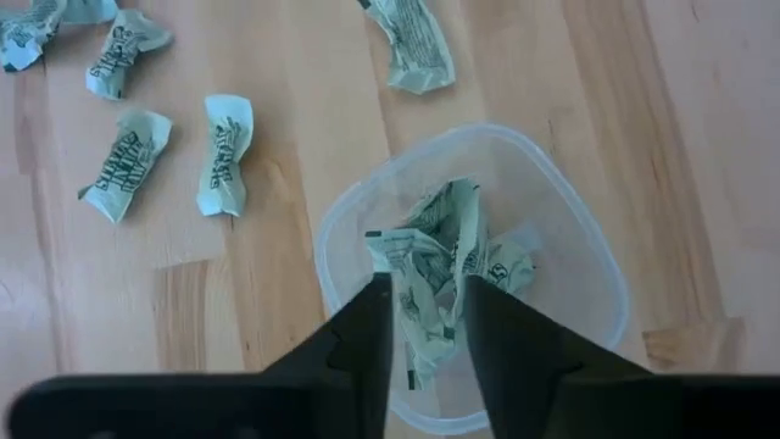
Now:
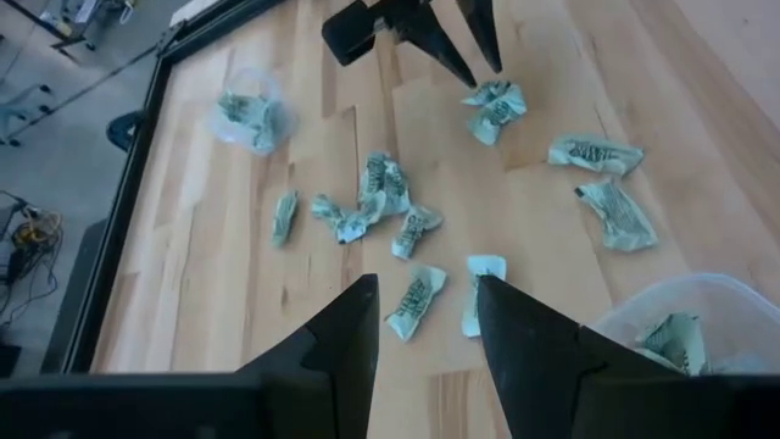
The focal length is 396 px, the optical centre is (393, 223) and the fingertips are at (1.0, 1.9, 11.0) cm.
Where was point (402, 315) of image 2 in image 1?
[105, 187]
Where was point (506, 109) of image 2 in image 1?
out of view
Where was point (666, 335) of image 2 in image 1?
[442, 210]
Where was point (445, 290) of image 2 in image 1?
[174, 149]
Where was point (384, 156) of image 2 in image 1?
out of view
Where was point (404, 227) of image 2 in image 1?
[105, 46]
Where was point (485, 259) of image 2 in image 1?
[225, 101]
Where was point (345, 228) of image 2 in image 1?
[6, 43]
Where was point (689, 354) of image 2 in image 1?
[461, 234]
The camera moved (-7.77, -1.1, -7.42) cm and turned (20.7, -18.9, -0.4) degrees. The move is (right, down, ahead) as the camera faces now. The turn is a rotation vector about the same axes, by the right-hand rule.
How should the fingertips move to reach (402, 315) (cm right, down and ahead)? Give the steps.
Match in image 1: (105, 187)
Lens distortion: small
Without the rotation = (105, 187) rotated by (-20.7, 18.9, 0.4) degrees = (266, 327)
Disparity in x = 266 - 402 = -136 px
Pixels from centre = 266 - 393 = -127 px
Depth = (focal length × move right - pixels from centre × move ahead) / disparity = (396 × (-7.77) - (-127) × (-7.42)) / (-136) = (-3076.92 - 942.34) / (-136) = -4019.26 / (-136) = 29.6 cm
Right of the camera = (x - centre x) × depth / focal length = (402 - 393) × 29.6 / 396 = 0.7 cm
Down from the camera = (y - centre y) × depth / focal length = (315 - 223) × 29.6 / 396 = 6.9 cm
Offset = (right, down, depth) - fingertips = (0.7, 6.9, 29.6) - (1.0, 1.9, 11.0) = (-0.3, 5.0, 18.6) cm
Is that point where the fingertips would close? no
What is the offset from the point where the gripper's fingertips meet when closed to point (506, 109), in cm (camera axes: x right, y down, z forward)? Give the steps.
Match in image 1: out of view, so can't triangulate
Estimated depth ≈ 32.5 cm
Right of the camera = (x - centre x) × depth / focal length = (506 - 393) × 32.5 / 396 = 9.3 cm
Down from the camera = (y - centre y) × depth / focal length = (109 - 223) × 32.5 / 396 = -9.4 cm
Offset = (right, down, depth) - fingertips = (9.3, -9.4, 32.5) - (1.0, 1.9, 11.0) = (8.3, -11.3, 21.5) cm
Is that point where the fingertips would close? no
